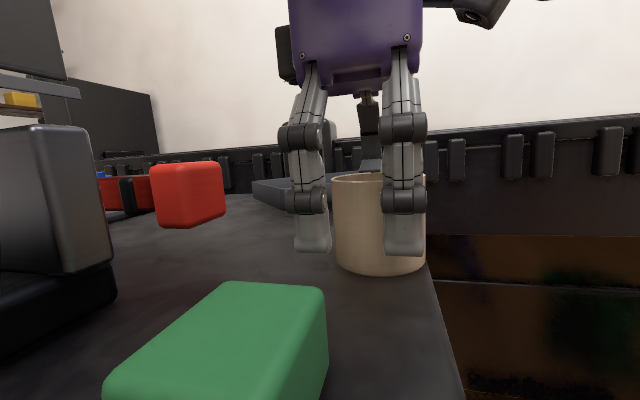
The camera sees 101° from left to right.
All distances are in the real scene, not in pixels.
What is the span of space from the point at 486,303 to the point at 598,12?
1.161 m

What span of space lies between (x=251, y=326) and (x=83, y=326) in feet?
0.489

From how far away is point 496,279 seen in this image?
2.588 feet

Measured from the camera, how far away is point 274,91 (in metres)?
1.373

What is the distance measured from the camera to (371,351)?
0.415 feet

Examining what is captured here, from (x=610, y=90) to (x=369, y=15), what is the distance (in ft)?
4.692

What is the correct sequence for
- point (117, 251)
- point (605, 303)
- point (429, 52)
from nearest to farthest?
point (117, 251) < point (605, 303) < point (429, 52)

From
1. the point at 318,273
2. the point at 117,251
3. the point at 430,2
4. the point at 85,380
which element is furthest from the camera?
the point at 117,251

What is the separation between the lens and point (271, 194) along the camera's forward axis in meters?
0.426

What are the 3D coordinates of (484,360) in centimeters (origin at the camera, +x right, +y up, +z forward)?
(51.1, -49.9, 82.5)

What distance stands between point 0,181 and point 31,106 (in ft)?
6.536

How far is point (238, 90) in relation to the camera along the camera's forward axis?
1.424 metres

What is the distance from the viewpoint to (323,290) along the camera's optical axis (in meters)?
0.186

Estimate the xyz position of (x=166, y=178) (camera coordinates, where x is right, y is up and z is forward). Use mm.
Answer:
(-133, 19, 230)

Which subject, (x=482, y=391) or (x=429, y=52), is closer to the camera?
(x=482, y=391)

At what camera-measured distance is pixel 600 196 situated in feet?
1.900

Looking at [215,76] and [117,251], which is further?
[215,76]

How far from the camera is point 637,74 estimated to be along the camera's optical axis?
3.259 ft

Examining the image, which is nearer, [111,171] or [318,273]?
[318,273]

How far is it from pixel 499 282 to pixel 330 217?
0.675 m

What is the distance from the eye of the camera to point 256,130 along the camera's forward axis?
144.0cm

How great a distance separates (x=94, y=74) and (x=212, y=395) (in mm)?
2265

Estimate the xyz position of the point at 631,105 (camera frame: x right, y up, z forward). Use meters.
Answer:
(1.189, 0.361, 1.014)
